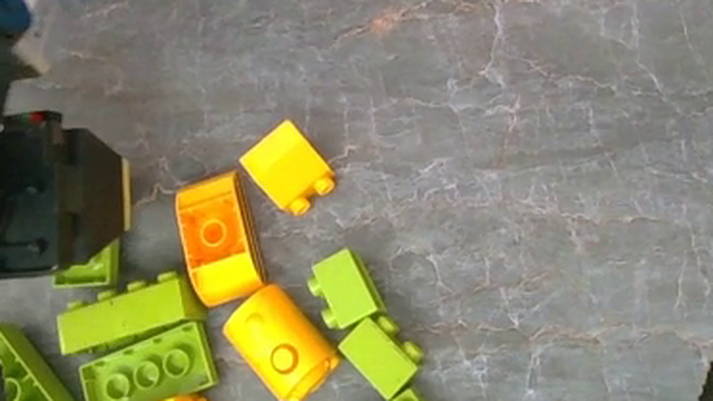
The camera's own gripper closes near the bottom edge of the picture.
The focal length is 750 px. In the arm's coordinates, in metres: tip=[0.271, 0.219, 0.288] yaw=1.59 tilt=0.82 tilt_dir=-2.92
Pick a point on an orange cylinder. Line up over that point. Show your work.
Orange cylinder: pixel (270, 329)
Where the gripper would land: (473, 370)
Offset right in the picture ≈ -0.089 m
Offset up in the picture ≈ 0.018 m
Picture right, in the arm's axes = (cos(yaw), sin(yaw)) = (cos(1.59), sin(1.59)) = (-0.019, 1.000)
Picture up, in the arm's axes = (-sin(yaw), cos(yaw)) = (-1.000, -0.019)
Move = offset right × picture right + offset up × picture up = -0.089 × (-0.019, 1.000) + 0.018 × (-1.000, -0.019) = (-0.016, -0.089) m
New position = tip + move = (0.271, 0.219) + (-0.016, -0.089) = (0.255, 0.130) m
Length of the move = √((-0.016)² + (-0.089)²) = 0.090 m
Already lined up (within 0.02 m)? 0.090 ≥ 0.02, so no
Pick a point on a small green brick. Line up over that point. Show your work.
Small green brick: pixel (169, 365)
Where the gripper would land: (473, 370)
Offset right in the picture ≈ -0.146 m
Offset up in the picture ≈ 0.002 m
Picture right, in the arm's axes = (cos(yaw), sin(yaw)) = (cos(1.59), sin(1.59)) = (-0.019, 1.000)
Picture up, in the arm's axes = (-sin(yaw), cos(yaw)) = (-1.000, -0.019)
Move = offset right × picture right + offset up × picture up = -0.146 × (-0.019, 1.000) + 0.002 × (-1.000, -0.019) = (0.001, -0.146) m
New position = tip + move = (0.271, 0.219) + (0.001, -0.146) = (0.272, 0.073) m
Length of the move = √(0.001² + (-0.146)²) = 0.146 m
Already lined up (within 0.02 m)? 0.146 ≥ 0.02, so no
